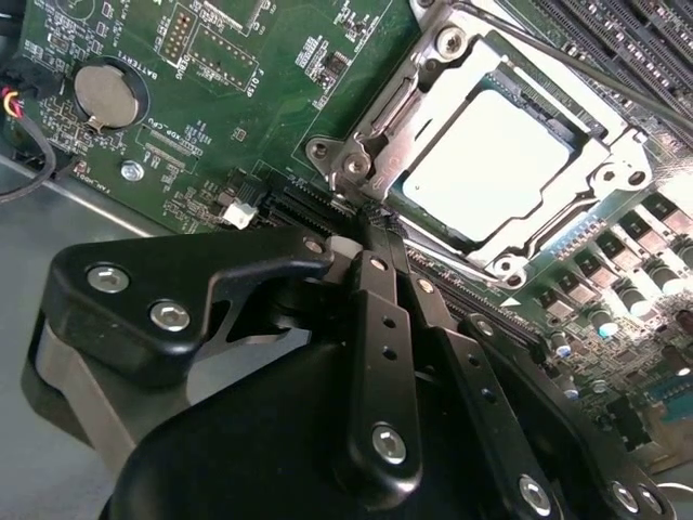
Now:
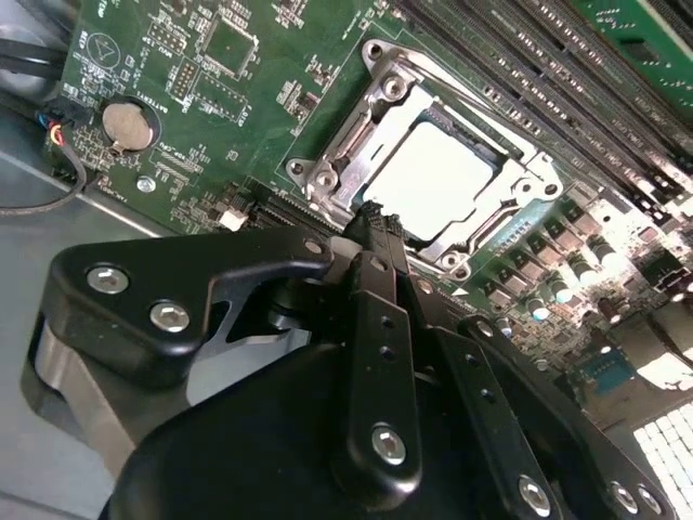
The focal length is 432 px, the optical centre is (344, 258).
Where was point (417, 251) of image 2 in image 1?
[465, 255]
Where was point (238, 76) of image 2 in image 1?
[247, 30]
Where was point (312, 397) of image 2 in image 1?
on the gripper
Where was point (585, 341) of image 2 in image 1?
[654, 360]
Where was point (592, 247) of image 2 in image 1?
[678, 250]
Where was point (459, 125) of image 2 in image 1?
[529, 94]
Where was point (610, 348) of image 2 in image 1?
[688, 369]
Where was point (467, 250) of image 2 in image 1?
[525, 253]
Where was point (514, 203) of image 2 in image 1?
[591, 195]
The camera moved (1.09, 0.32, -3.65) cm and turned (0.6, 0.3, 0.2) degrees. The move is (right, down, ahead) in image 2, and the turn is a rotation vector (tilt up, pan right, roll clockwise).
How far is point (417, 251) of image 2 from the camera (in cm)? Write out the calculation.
In image 1: (465, 255)
Lens distortion: small
Without the rotation = (465, 255) rotated by (-0.6, -0.3, -0.2) degrees = (463, 259)
Parallax in x = 463 - 417 = 46 px
Pixels from centre = 463 - 344 = 119 px
Depth = (focal length × move right - pixels from centre × move ahead) / parallax = (432 × 1.09 - 119 × (-3.65)) / 46 = (470.88 - (-434.35)) / 46 = 905.23 / 46 = 19.7 cm
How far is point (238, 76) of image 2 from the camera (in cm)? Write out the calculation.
In image 1: (247, 30)
Lens distortion: small
Without the rotation = (247, 30) rotated by (-0.6, -0.3, -0.2) degrees = (244, 36)
Parallax in y = 36 - 76 = -40 px
Pixels from centre = 36 - 258 = -222 px
Depth = (focal length × move down - pixels from centre × move ahead) / parallax = (432 × 0.32 - (-222) × (-3.65)) / (-40) = (138.24 - 810.3) / (-40) = -672.06 / (-40) = 16.8 cm
